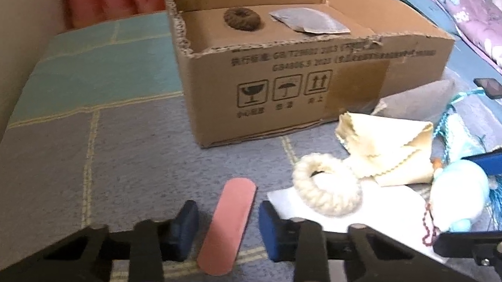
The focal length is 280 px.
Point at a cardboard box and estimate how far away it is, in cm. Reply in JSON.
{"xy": [308, 83], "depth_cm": 18.2}
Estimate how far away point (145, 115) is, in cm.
22.7
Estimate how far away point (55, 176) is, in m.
0.183
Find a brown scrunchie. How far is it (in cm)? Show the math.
Location: (242, 18)
Endpoints: (223, 19), (261, 19)
Size in the image = 261 − 223 = 38 px
Actual size ≈ 4.4 cm
Depth = focal length × actual size ÷ size in the image = 280 × 4.4 ÷ 38 = 32.4 cm
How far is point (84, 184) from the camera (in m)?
0.179
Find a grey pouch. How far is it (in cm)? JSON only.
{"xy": [309, 21], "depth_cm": 28.6}
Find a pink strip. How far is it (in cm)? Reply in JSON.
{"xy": [226, 227], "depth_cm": 16.2}
